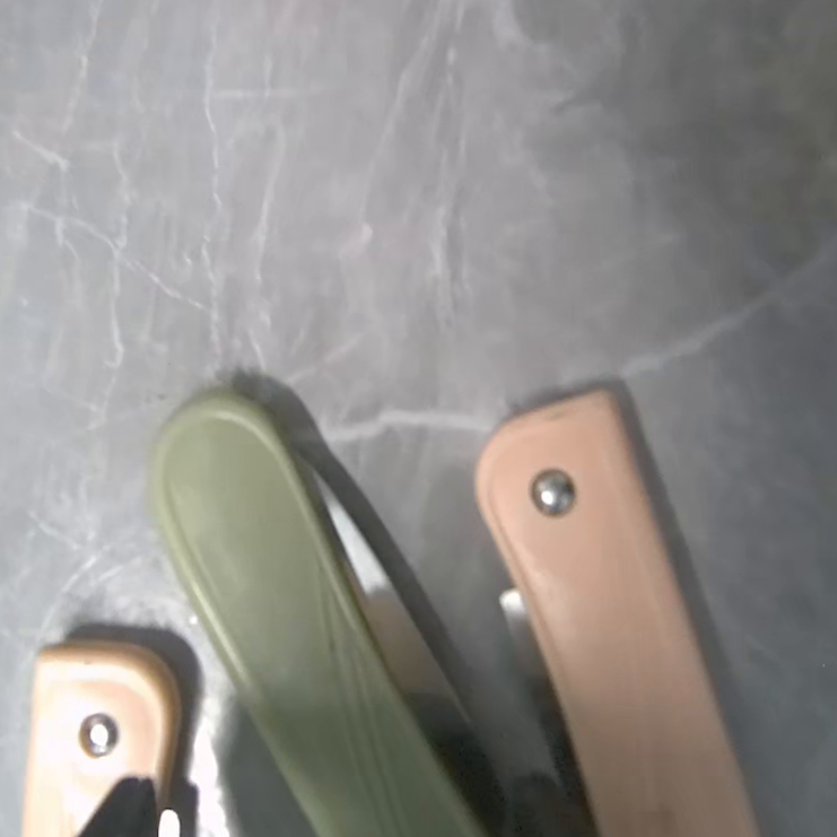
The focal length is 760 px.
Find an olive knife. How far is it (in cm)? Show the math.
Position in the image: (305, 643)
Edges: (284, 780), (454, 686)
Apparent size = sqrt((454 - 284)^2 + (780 - 686)^2) = 194 px
Real size ≈ 2.7 cm
Depth = focal length * real size / apparent size = 760 * 2.7 / 194 = 10.6 cm
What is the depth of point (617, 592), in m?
0.100
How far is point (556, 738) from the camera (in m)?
0.105
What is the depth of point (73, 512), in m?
0.119
